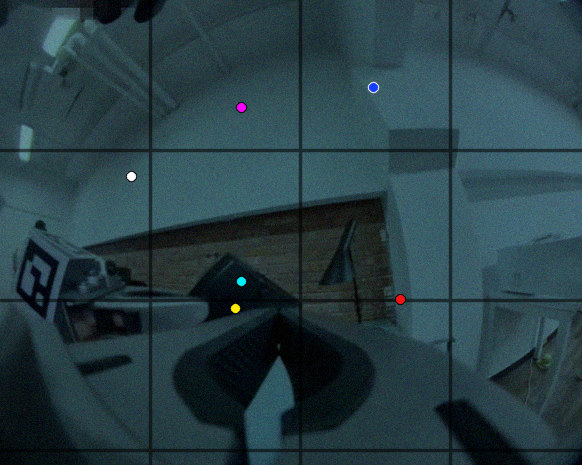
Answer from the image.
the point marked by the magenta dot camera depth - 1040 millimetres
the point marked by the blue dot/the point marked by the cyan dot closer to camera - The point marked by the cyan dot
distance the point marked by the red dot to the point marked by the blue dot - 1065 millimetres
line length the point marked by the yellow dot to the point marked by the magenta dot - 1385 millimetres
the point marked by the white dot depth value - 1227 millimetres
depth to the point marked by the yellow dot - 148 millimetres
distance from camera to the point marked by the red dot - 715 millimetres
